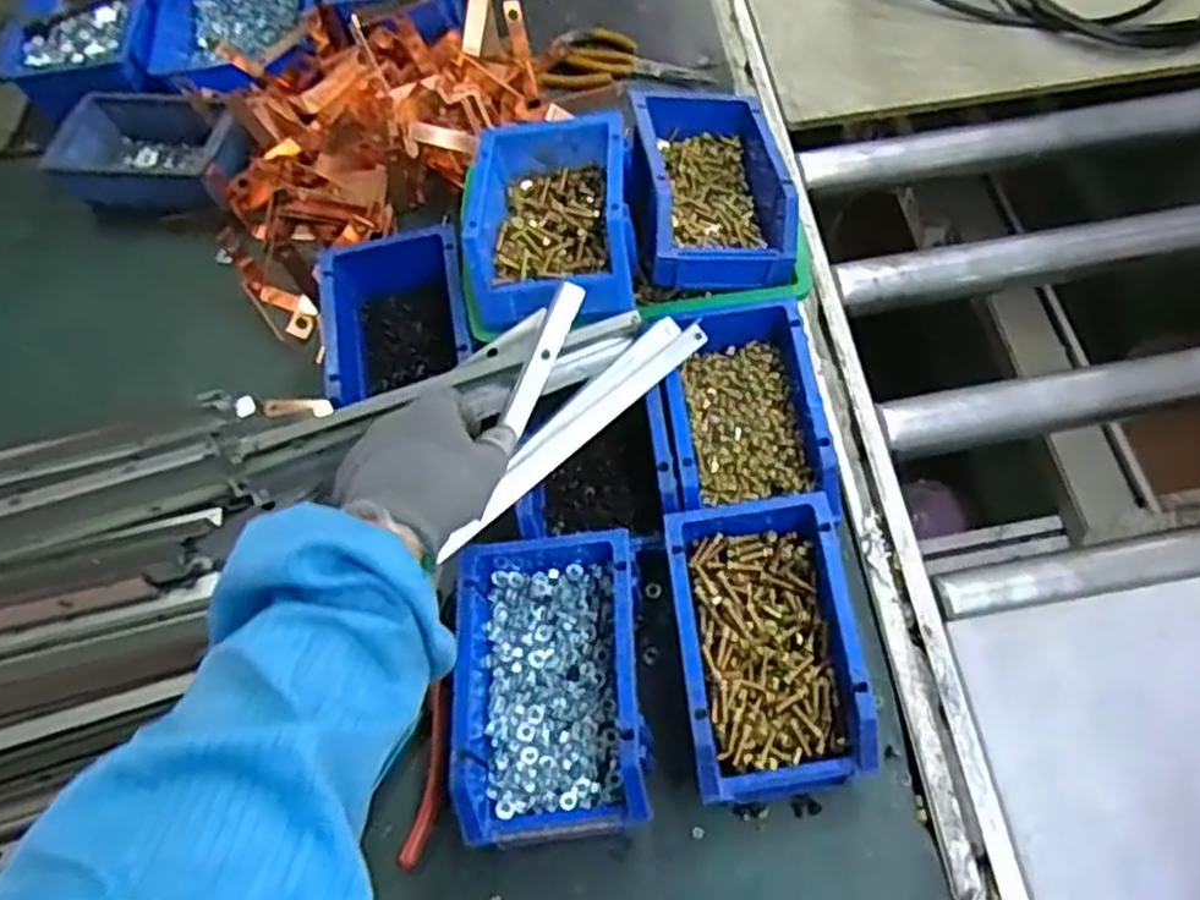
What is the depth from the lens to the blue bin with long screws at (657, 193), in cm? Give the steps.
Edge pixels: (713, 94), (713, 291)
True size parallel to the image plane: about 14.5 cm
Apparent size = 291 - 94 = 197 px
Focal length: about 820 px
Depth = focal length * true size / apparent size = 820 * 14.5 / 197 = 60.4 cm
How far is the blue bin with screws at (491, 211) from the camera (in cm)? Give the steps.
Edge pixels: (582, 115), (582, 321)
True size parallel to the image plane: about 14.6 cm
Apparent size = 321 - 115 = 206 px
Depth = focal length * true size / apparent size = 820 * 14.6 / 206 = 58.1 cm
